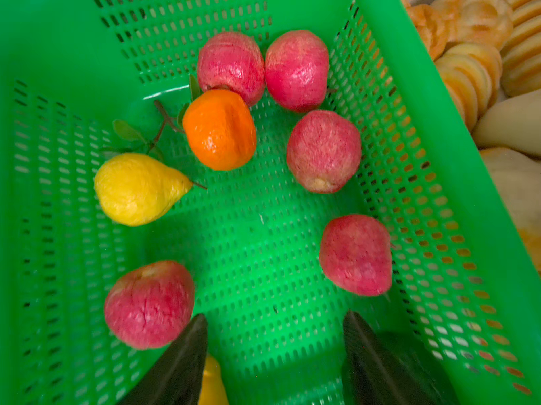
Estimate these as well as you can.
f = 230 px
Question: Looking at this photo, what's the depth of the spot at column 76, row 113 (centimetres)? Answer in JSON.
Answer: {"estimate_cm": 18.2}

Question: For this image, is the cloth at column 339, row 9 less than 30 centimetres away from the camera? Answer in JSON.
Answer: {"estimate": null}

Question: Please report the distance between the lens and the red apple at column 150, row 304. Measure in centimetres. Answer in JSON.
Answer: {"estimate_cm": 14.5}

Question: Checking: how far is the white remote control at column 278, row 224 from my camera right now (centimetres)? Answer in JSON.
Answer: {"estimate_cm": null}

